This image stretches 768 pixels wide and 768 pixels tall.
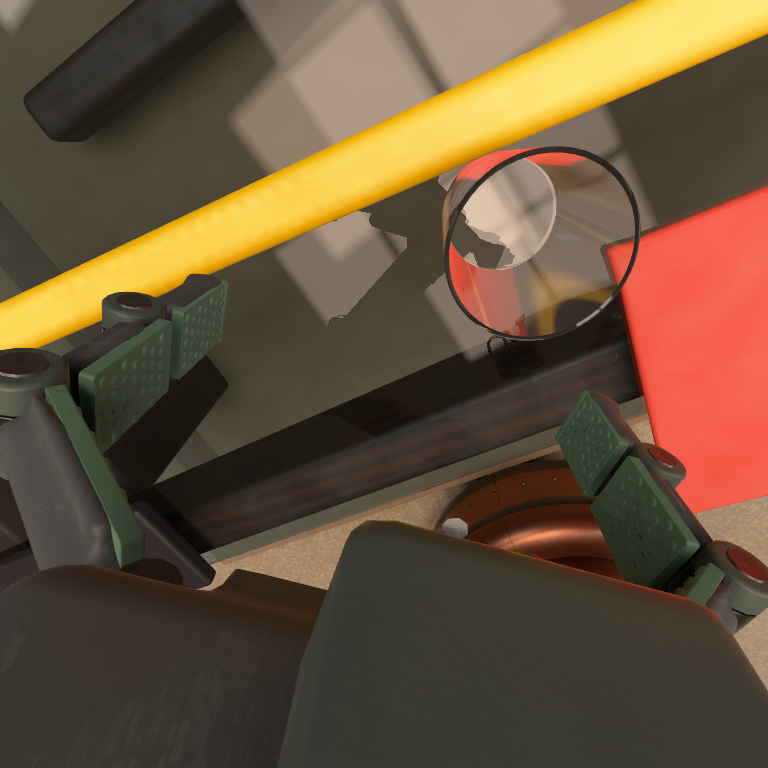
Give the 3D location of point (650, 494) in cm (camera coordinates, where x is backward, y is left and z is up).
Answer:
(-12.4, -7.4, -3.1)

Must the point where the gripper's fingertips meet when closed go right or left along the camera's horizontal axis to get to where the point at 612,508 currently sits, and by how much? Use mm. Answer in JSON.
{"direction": "right", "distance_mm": 63}

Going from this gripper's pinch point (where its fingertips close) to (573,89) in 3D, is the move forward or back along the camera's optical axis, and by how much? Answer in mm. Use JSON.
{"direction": "forward", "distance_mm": 43}

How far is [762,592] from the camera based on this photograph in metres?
0.099

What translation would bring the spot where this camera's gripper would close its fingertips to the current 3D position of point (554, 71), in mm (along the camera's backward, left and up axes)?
(-40, -74, 141)

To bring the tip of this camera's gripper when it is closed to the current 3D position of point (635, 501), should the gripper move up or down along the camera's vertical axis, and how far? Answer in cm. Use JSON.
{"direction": "down", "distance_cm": 4.2}

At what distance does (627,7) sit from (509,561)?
0.273m

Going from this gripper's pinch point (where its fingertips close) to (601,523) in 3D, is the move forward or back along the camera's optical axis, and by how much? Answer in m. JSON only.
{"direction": "back", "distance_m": 0.031}

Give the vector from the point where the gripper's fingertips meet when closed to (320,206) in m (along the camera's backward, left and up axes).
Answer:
(-0.077, 0.043, 0.092)

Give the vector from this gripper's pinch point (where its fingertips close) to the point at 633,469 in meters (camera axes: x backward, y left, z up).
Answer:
(0.039, -0.067, -0.033)

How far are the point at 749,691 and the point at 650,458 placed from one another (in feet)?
0.400

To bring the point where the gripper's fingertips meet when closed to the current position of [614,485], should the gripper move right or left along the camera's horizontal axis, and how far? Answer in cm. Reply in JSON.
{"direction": "right", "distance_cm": 6.5}

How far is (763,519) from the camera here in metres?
0.960

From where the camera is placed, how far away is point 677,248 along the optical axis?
26.5cm

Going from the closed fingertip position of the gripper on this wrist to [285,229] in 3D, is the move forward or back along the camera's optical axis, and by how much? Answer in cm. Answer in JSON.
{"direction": "forward", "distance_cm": 8.5}

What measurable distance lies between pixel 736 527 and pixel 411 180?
1.137 meters

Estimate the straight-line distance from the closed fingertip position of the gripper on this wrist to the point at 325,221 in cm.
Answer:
12.8

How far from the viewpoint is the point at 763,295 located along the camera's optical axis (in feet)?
0.903

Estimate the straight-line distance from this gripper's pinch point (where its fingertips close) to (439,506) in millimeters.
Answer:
888

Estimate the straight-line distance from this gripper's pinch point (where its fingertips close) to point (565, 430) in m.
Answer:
0.069
